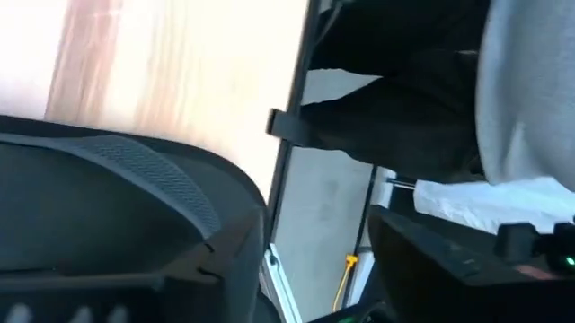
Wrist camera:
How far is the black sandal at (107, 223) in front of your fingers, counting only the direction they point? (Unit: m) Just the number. 0.058
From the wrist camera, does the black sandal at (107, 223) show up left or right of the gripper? left
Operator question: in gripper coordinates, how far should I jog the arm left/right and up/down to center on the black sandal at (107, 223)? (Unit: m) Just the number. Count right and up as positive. (-0.123, -0.040)
